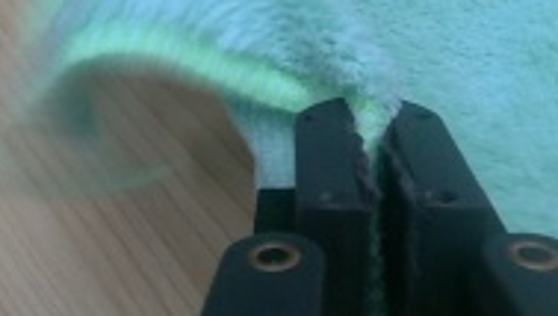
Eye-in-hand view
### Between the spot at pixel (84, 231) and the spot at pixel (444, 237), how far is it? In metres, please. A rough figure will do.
Around 0.15 metres

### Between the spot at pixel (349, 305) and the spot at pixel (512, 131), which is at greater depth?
The spot at pixel (512, 131)

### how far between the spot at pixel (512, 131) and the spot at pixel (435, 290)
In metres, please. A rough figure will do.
Around 0.13 metres

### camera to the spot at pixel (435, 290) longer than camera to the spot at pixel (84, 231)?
No

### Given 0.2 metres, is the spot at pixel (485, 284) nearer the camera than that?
Yes

